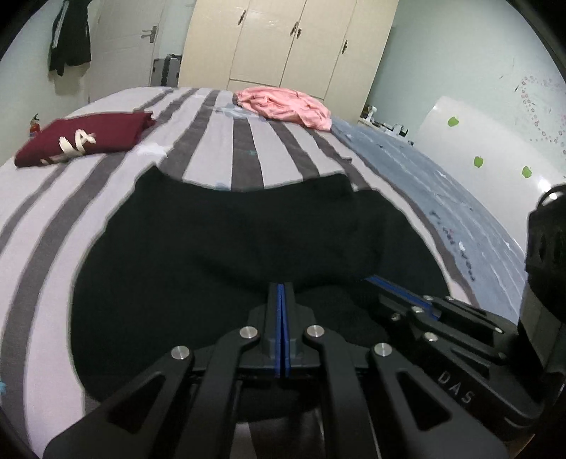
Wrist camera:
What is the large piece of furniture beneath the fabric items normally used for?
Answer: It is normally used for sleeping or resting.
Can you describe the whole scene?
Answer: A black gripper reaches over a bed with a striped cover, where a black garment is spread out in front of it. A dark red cloth item and a crumpled pink cloth lie further back. Behind the bed are pale cabinet doors and light-coloured walls.
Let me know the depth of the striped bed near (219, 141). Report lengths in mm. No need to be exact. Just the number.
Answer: 359
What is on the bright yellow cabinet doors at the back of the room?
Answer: The doors are cream, not bright yellow; they have dark handles.
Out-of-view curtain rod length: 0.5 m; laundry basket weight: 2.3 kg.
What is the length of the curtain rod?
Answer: 0.5 m
